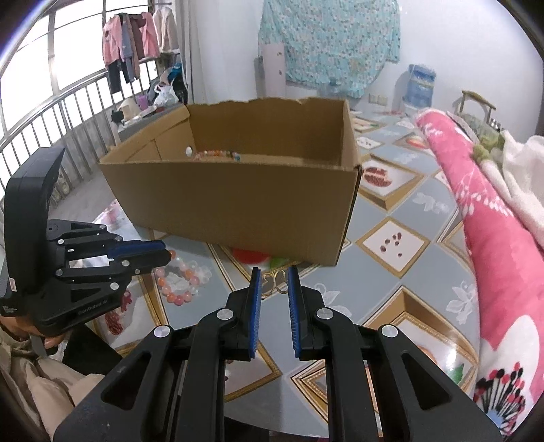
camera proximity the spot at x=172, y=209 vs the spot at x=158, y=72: the spot at x=172, y=209
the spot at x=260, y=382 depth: 109 mm
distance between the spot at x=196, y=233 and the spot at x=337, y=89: 1595 mm
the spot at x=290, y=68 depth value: 1320 mm
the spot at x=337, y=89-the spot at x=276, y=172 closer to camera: the spot at x=276, y=172
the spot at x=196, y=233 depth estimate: 187 mm
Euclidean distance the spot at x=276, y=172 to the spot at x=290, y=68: 1700 mm
